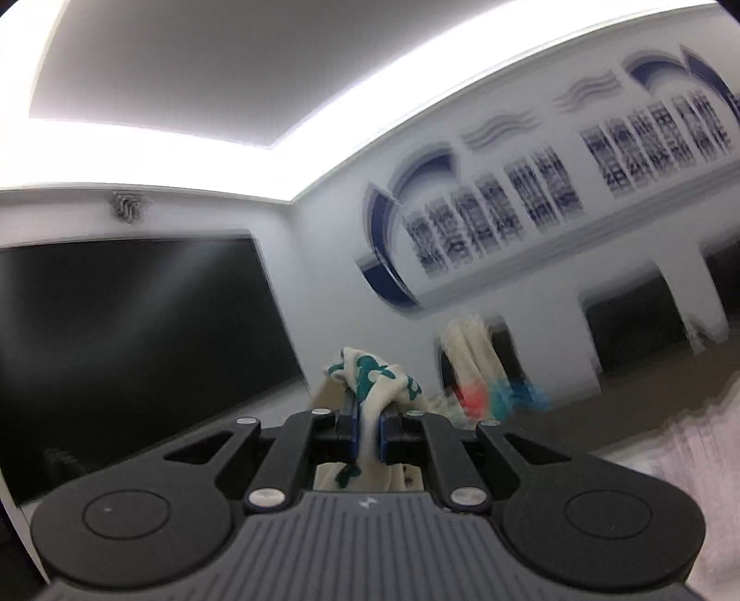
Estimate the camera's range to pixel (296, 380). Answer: 284.4 centimeters
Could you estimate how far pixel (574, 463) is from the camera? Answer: 6.3 centimeters
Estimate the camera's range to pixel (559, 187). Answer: 220.0 centimeters
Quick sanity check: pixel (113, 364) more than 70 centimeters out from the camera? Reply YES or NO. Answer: YES
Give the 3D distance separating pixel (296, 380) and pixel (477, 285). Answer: 168.9 centimeters
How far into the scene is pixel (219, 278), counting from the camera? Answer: 248.1 centimeters
